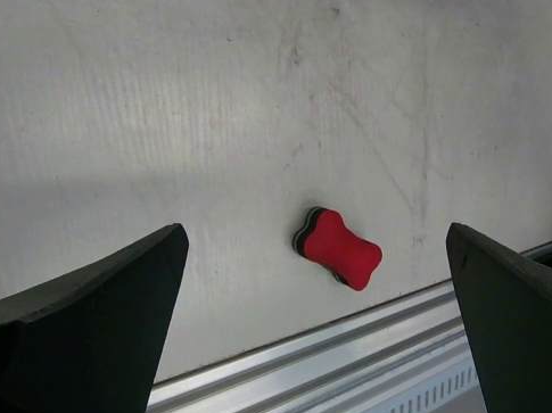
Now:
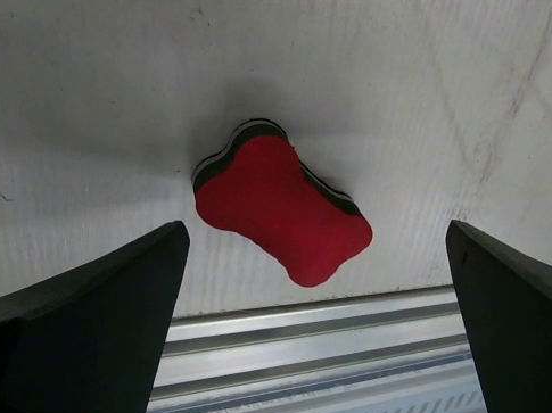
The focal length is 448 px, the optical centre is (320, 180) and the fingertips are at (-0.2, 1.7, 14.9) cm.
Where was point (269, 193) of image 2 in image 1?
[334, 238]
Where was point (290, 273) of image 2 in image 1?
[349, 283]
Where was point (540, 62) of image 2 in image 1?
[427, 152]
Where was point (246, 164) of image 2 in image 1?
[322, 225]
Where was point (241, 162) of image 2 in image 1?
[320, 224]
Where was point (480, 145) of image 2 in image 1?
[415, 198]
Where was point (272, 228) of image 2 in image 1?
[337, 257]
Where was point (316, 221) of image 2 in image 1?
[357, 248]
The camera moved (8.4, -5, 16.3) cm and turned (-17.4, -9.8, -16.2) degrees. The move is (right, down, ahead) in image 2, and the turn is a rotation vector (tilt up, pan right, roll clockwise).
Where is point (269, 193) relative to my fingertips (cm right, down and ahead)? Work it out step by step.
Match in image 1: (334, 238)
Lens distortion: small
Without the rotation = (334, 238) rotated by (17.4, 9.8, 16.2) degrees = (414, 115)
Disparity in x = 414 − 269 = 145 px
Pixels from centre = 414 − 320 = 94 px
Depth = (focal length × move right − pixels from centre × move ahead) ÷ disparity = (448 × 8.4 − 94 × 16.3) ÷ 145 = (3763.2 − 1532.2) ÷ 145 = 2231 ÷ 145 = 15.4 cm
Right of the camera = (x − centre x) × depth ÷ focal length = (269 − 320) × 15.4 ÷ 448 = -1.8 cm
Down from the camera = (y − centre y) × depth ÷ focal length = (193 − 180) × 15.4 ÷ 448 = 0.4 cm
From the fingertips = (right, down, depth) − fingertips = (-1.8, 0.4, 15.4) − (-0.2, 1.7, 14.9) = (-1.6, -1.3, 0.5) cm
Between the fingers? maybe
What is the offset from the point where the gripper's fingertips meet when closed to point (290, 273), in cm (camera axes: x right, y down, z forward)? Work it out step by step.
Match in image 1: (349, 283)
Lens distortion: small
Without the rotation = (349, 283) rotated by (17.4, 9.8, 16.2) degrees = (414, 162)
Disparity in x = 414 − 290 = 124 px
Pixels from centre = 414 − 320 = 94 px
Depth = (focal length × move right − pixels from centre × move ahead) ÷ disparity = (448 × 8.4 − 94 × 16.3) ÷ 124 = (3763.2 − 1532.2) ÷ 124 = 2231 ÷ 124 = 18.0 cm
Right of the camera = (x − centre x) × depth ÷ focal length = (290 − 320) × 18.0 ÷ 448 = -1.2 cm
Down from the camera = (y − centre y) × depth ÷ focal length = (273 − 180) × 18.0 ÷ 448 = 3.7 cm
From the fingertips = (right, down, depth) − fingertips = (-1.2, 3.7, 18.0) − (-0.2, 1.7, 14.9) = (-1.0, 2.0, 3.1) cm
Between the fingers? no
